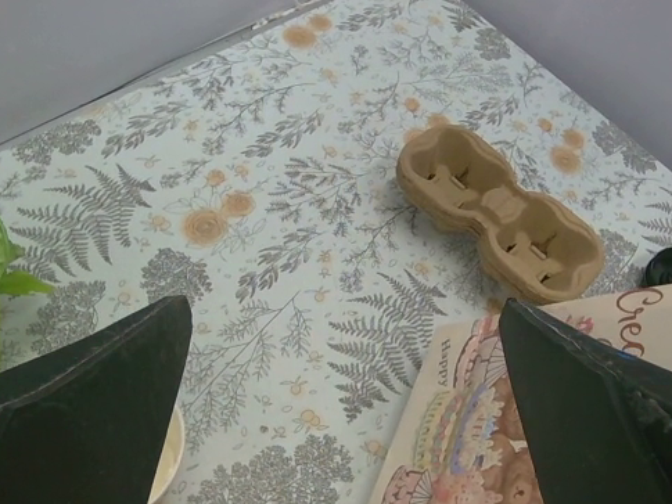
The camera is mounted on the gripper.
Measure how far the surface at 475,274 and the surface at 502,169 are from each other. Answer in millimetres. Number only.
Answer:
109
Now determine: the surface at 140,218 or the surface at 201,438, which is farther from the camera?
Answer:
surface at 140,218
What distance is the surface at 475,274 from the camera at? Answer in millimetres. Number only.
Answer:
546
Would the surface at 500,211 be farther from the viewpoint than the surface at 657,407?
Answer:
Yes.
